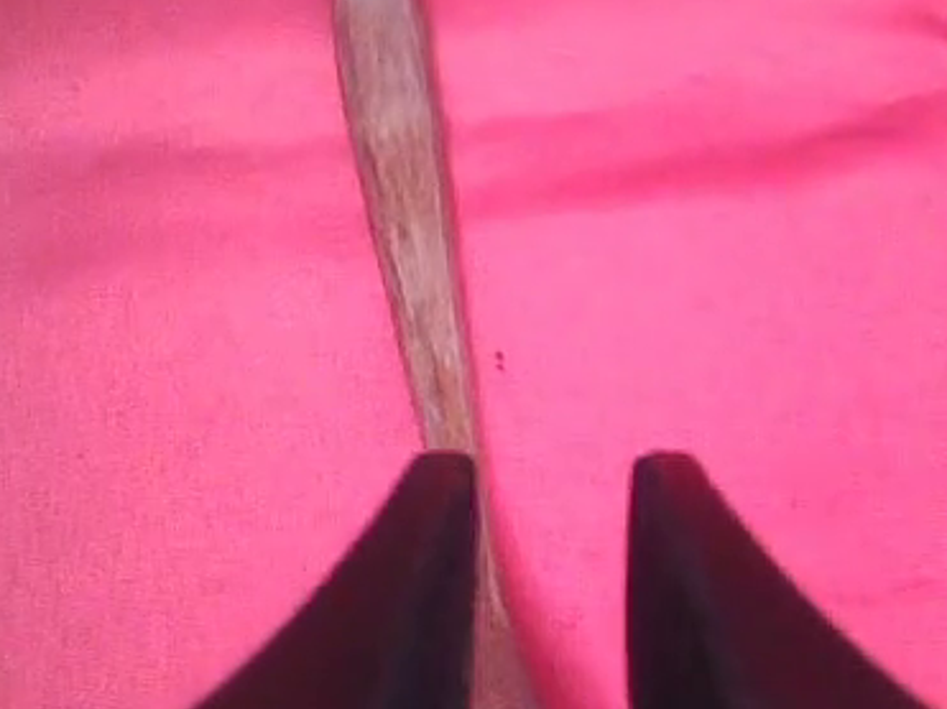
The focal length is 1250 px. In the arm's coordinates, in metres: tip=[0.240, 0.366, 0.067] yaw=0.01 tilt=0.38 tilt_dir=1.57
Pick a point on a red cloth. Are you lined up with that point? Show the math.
Red cloth: pixel (904, 93)
Going straight down, the gripper lands at: (543, 416)
Gap right in the picture ≈ 0.058 m
Gap up in the picture ≈ 0.053 m
Picture right, in the arm's axes = (cos(yaw), sin(yaw)) = (cos(0.01), sin(0.01)) = (1.000, 0.010)
Picture up, in the arm's axes = (-sin(yaw), cos(yaw)) = (-0.010, 1.000)
Move = gap right · picture right + gap up · picture up = 0.058 · (1.000, 0.010) + 0.053 · (-0.010, 1.000) = (0.057, 0.054) m
New position = tip + move = (0.240, 0.366) + (0.057, 0.054) = (0.297, 0.420) m
Length of the move = √(0.057² + 0.054²) = 0.079 m
Lined up (within 0.02 m)? 0.079 ≥ 0.02, so no
